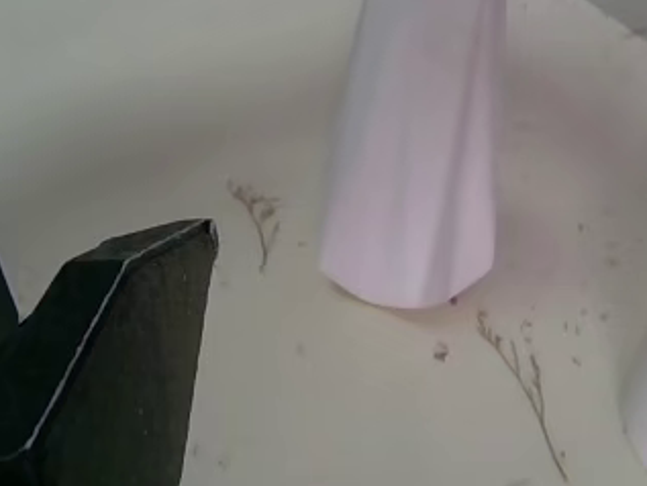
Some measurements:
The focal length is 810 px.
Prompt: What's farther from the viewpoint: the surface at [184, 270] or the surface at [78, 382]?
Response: The surface at [184, 270]

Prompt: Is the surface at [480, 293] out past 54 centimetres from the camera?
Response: No

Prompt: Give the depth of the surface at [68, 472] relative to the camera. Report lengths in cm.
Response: 6.5 centimetres

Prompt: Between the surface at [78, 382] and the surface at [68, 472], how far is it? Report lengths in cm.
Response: 0.7 centimetres

